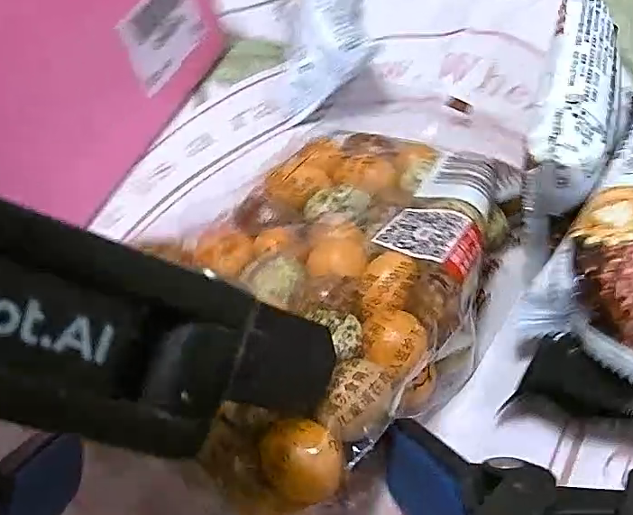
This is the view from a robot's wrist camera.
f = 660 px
Q: Let me know the depth of pixel 426,504. Give it in mm. Just the number.
A: 107
Q: Taking pixel 456,458 as the closer one, how much farther is pixel 214,212? Give it in mm. Just the number.
A: 134
Q: Is pixel 566,76 nearer than 300 millimetres to the camera or not? (Y/N)
A: Y
Q: depth from camera for pixel 519,428
Give it in mm. Just the number.
A: 161
Q: Give me the depth of pixel 86,487. Give it in mm. Just the number.
A: 174
Q: Where along the depth axis is pixel 367,239, counting from the camera? Give it in mm. Just the number.
A: 170
Q: how far away is pixel 367,239 from pixel 566,76
Give it in mm. Just the number.
A: 77
